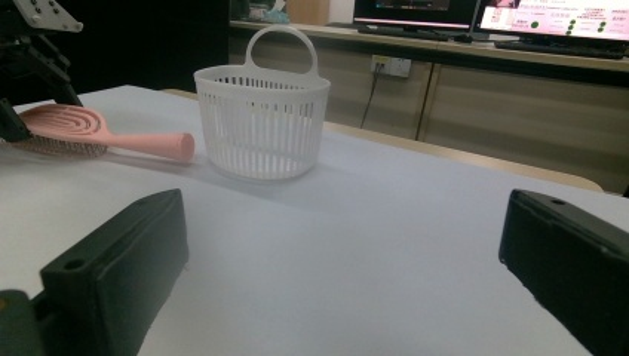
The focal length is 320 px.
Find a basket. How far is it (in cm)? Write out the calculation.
Position in the image: (263, 104)
Edge pixels: (202, 114), (326, 94)
Size in pixels = sqrt((326 - 202)^2 + (114 - 94)^2) = 126 px
True size: about 12.5 cm
Distance = focal length * true size / size in pixels = 320 * 12.5 / 126 = 31.7 cm
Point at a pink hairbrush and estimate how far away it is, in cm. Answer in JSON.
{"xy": [70, 123], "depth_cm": 34.9}
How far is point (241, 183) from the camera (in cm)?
32.2
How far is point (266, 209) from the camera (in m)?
0.285
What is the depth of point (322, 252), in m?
0.240
